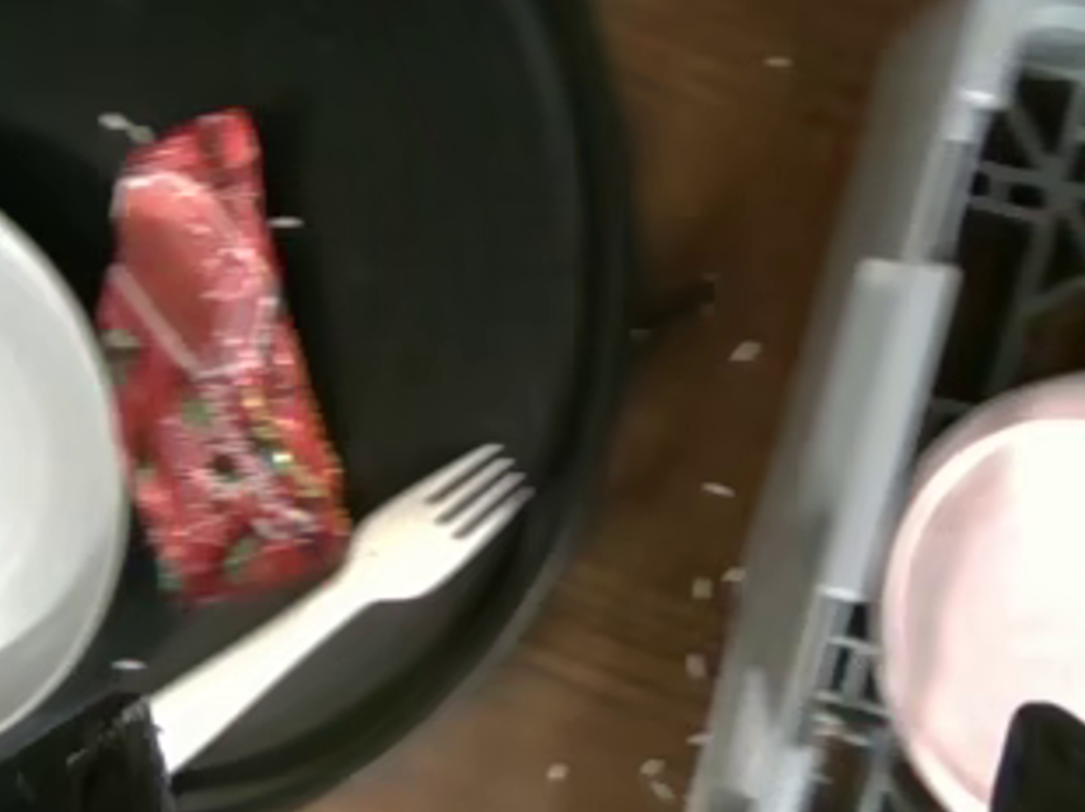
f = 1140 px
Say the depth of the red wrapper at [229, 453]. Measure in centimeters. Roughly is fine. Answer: Its depth is about 32 cm.
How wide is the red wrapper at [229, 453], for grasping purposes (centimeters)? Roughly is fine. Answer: I'd estimate 5 cm.
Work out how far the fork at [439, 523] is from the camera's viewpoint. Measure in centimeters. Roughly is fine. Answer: About 32 cm from the camera.
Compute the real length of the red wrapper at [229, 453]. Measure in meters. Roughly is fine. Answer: Around 0.13 m long.
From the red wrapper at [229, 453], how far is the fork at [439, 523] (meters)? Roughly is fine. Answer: approx 0.06 m
